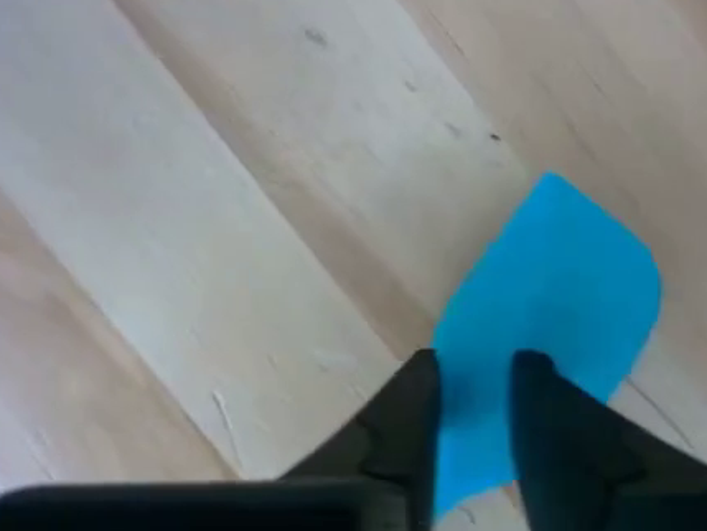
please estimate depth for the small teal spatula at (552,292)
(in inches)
3.9 inches.

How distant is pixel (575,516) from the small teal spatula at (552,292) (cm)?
4.5 centimeters.

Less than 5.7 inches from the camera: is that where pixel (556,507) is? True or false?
True.

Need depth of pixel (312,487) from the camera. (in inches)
1.4 inches.

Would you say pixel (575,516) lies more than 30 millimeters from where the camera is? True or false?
True.

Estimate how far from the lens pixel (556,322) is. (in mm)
99 millimeters.

